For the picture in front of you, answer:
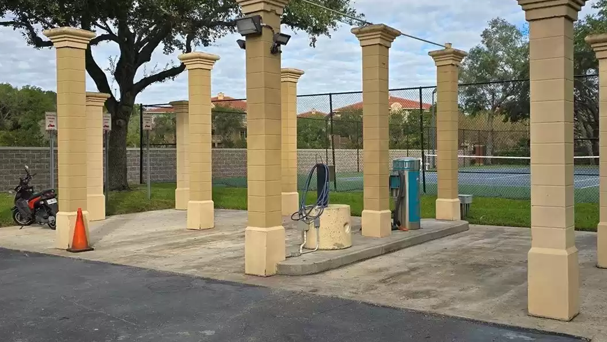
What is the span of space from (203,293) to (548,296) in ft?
12.3

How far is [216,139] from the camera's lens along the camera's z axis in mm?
31982

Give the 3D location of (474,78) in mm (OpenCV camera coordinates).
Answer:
(16495, -8867, 57231)

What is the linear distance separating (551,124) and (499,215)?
7.80 metres

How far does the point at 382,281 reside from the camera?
7473 mm

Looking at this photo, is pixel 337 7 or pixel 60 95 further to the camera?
pixel 337 7

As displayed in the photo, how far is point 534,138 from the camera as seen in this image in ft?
18.8

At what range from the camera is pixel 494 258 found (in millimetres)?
8756

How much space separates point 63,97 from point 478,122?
3735 centimetres

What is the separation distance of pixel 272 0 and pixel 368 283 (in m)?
3.87

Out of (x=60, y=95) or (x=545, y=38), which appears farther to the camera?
(x=60, y=95)

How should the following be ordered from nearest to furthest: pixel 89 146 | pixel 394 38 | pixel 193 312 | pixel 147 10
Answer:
pixel 193 312
pixel 394 38
pixel 89 146
pixel 147 10

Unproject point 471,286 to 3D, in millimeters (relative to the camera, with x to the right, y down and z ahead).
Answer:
(1976, 1356, 7020)

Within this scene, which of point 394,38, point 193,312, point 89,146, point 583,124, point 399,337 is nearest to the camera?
point 399,337

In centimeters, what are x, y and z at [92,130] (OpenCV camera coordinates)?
(-507, -98, 1491)

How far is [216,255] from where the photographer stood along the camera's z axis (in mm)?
9497

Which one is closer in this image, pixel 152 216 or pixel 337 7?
pixel 152 216

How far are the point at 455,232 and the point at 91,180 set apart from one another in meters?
8.51

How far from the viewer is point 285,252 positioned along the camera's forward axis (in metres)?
9.00

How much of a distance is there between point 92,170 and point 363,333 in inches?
427

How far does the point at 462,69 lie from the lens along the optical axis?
60.4m

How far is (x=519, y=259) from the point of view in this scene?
28.3 ft

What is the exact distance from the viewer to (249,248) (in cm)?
802
